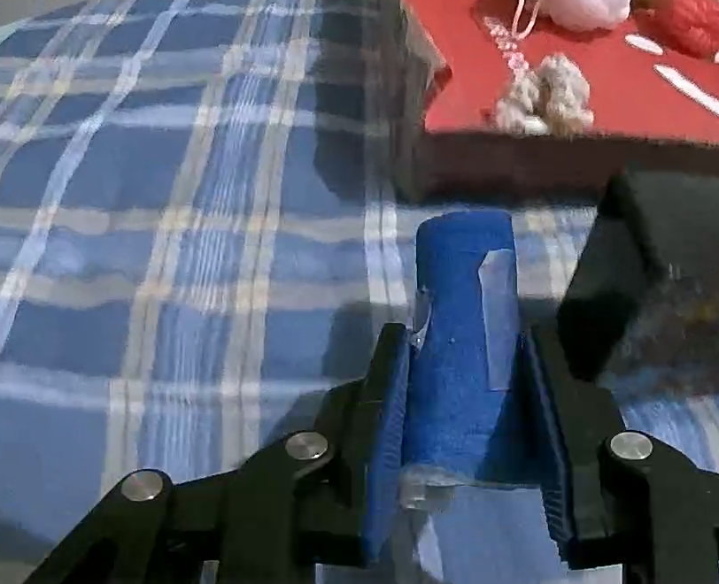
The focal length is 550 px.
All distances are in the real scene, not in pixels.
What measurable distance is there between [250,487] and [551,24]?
0.376 meters

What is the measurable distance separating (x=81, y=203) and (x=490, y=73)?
228 millimetres

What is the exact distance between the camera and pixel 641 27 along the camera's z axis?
0.355 metres

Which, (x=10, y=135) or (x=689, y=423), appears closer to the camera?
(x=689, y=423)

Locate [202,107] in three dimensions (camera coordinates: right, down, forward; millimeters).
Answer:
(-82, -89, 258)

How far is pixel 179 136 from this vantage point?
245mm

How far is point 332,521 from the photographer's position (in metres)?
0.069

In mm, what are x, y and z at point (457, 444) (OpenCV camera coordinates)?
(17, 28, 96)

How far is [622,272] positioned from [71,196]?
0.723 ft

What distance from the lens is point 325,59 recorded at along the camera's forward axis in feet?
0.966

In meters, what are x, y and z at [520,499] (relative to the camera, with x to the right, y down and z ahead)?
(0.042, 0.060, 0.142)

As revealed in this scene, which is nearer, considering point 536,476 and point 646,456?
point 646,456

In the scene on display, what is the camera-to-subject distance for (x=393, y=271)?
0.644ft

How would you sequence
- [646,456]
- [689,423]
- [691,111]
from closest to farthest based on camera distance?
1. [646,456]
2. [689,423]
3. [691,111]

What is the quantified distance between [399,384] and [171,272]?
122mm

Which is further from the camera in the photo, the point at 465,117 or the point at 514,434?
the point at 465,117

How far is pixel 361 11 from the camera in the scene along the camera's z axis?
1.134 ft

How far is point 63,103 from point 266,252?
17.7 centimetres

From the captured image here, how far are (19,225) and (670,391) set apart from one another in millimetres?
261

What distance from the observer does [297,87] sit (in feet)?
0.888

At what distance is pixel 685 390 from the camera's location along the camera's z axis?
0.153 m

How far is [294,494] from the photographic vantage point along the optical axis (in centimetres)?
7.2

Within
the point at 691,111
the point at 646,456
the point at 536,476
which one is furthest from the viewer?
the point at 691,111
